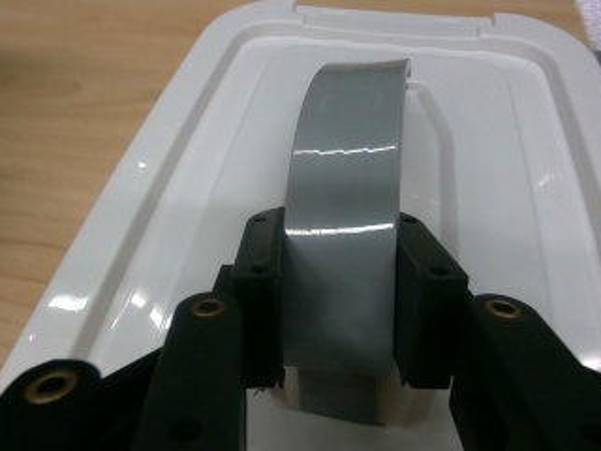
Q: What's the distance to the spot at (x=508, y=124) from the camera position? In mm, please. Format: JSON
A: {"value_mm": 183}
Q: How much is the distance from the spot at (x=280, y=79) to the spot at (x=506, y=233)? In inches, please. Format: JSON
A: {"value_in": 5.3}
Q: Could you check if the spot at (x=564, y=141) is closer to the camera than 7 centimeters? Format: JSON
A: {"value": false}
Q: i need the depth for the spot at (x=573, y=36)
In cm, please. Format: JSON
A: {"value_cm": 23.2}
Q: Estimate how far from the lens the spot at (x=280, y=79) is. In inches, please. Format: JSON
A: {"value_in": 8.5}
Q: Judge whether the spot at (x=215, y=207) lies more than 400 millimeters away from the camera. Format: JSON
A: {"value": false}
